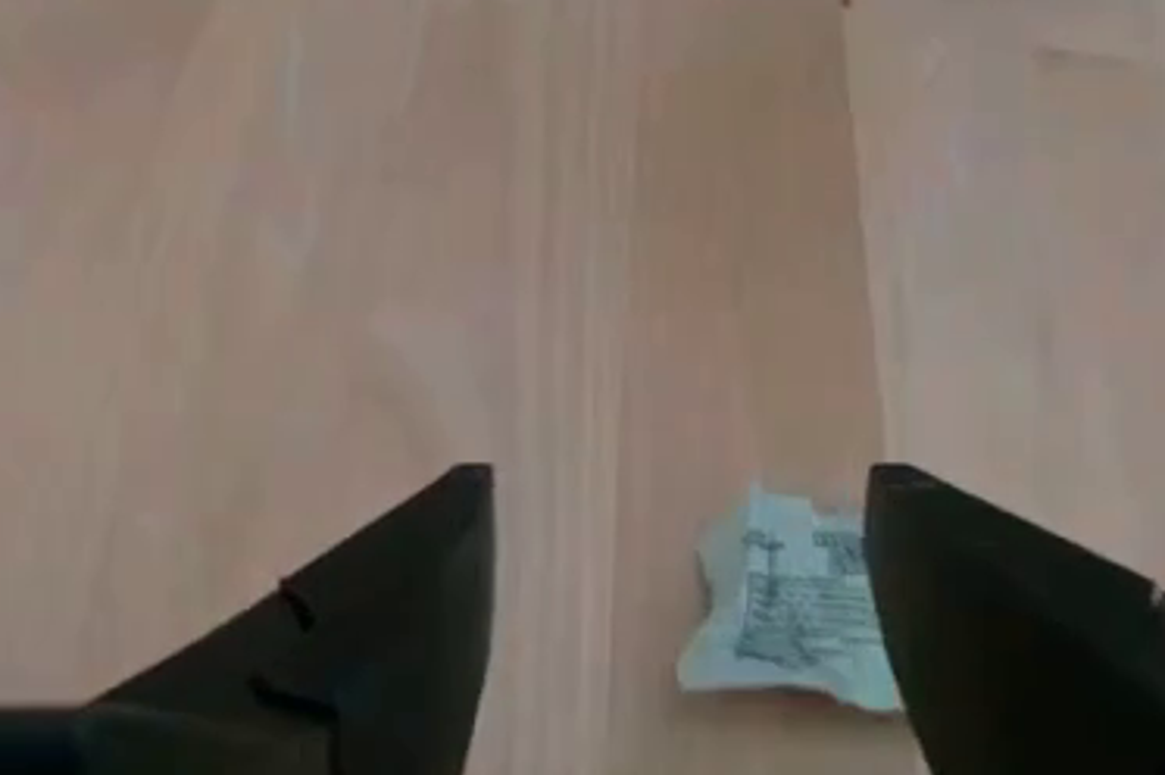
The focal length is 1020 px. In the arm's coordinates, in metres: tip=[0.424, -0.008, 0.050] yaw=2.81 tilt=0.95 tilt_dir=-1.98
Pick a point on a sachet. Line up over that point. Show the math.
Sachet: at (804, 604)
Where the gripper would land: (614, 647)
Gap right in the picture ≈ 0.028 m
Gap up in the picture ≈ 0.005 m
Picture right, in the arm's axes = (cos(yaw), sin(yaw)) = (cos(2.81), sin(2.81)) = (-0.946, 0.326)
Picture up, in the arm's axes = (-sin(yaw), cos(yaw)) = (-0.326, -0.946)
Move = gap right * picture right + gap up * picture up = 0.028 * (-0.946, 0.326) + 0.005 * (-0.326, -0.946) = (-0.028, 0.004) m
New position = tip + move = (0.424, -0.008) + (-0.028, 0.004) = (0.396, -0.004) m
Length of the move = sqrt((-0.028)^2 + 0.004^2) = 0.028 m
Already lined up (within 0.02 m)? 0.028 >= 0.02, so no
